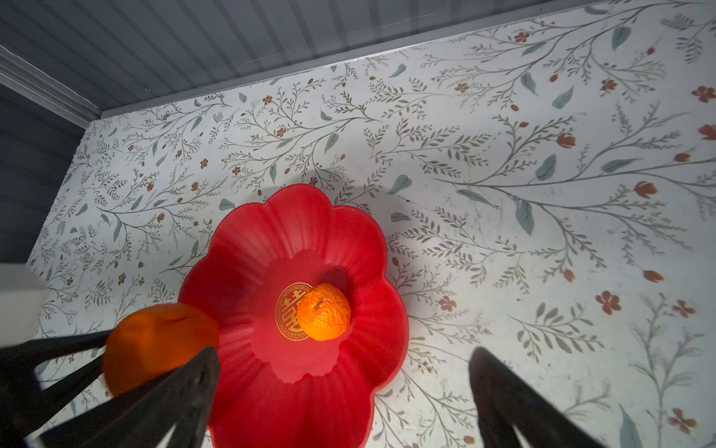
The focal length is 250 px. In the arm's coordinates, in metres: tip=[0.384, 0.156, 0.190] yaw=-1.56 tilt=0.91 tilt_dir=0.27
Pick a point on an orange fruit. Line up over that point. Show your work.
Orange fruit: at (324, 307)
Where the gripper would land: (391, 345)
Gap right in the image ~ -0.062 m
Gap up in the image ~ 0.031 m
Image right, in the arm's axes = (cos(yaw), sin(yaw)) = (cos(-1.56), sin(-1.56)) = (0.011, -1.000)
Image up, in the arm's axes = (-sin(yaw), cos(yaw)) = (1.000, 0.011)
Move = gap right * image right + gap up * image up = -0.062 * (0.011, -1.000) + 0.031 * (1.000, 0.011) = (0.030, 0.062) m
Target = tip + move = (0.384, 0.156) + (0.030, 0.062) = (0.414, 0.218) m
Length of the move = sqrt(0.030**2 + 0.062**2) = 0.069 m
Lined up before the move (within 0.02 m)? 0.069 >= 0.02, so no
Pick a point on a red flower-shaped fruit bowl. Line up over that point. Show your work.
Red flower-shaped fruit bowl: at (299, 386)
Where the gripper would land: (391, 345)
Gap right in the image ~ -0.102 m
Gap up in the image ~ -0.039 m
Image right, in the arm's axes = (cos(yaw), sin(yaw)) = (cos(-1.56), sin(-1.56)) = (0.011, -1.000)
Image up, in the arm's axes = (-sin(yaw), cos(yaw)) = (1.000, 0.011)
Move = gap right * image right + gap up * image up = -0.102 * (0.011, -1.000) + (-0.039) * (1.000, 0.011) = (-0.040, 0.102) m
Target = tip + move = (0.384, 0.156) + (-0.040, 0.102) = (0.344, 0.258) m
Length of the move = sqrt((-0.040)**2 + 0.102**2) = 0.110 m
Lined up before the move (within 0.02 m)? 0.110 >= 0.02, so no
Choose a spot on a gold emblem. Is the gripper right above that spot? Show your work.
Gold emblem: at (289, 299)
Where the gripper would land: (391, 345)
Gap right in the image ~ -0.123 m
Gap up in the image ~ 0.043 m
Image right, in the arm's axes = (cos(yaw), sin(yaw)) = (cos(-1.56), sin(-1.56)) = (0.011, -1.000)
Image up, in the arm's axes = (-sin(yaw), cos(yaw)) = (1.000, 0.011)
Move = gap right * image right + gap up * image up = -0.123 * (0.011, -1.000) + 0.043 * (1.000, 0.011) = (0.042, 0.123) m
Target = tip + move = (0.384, 0.156) + (0.042, 0.123) = (0.426, 0.279) m
Length of the move = sqrt(0.042**2 + 0.123**2) = 0.130 m
Lined up (within 0.02 m)? 0.130 >= 0.02, so no
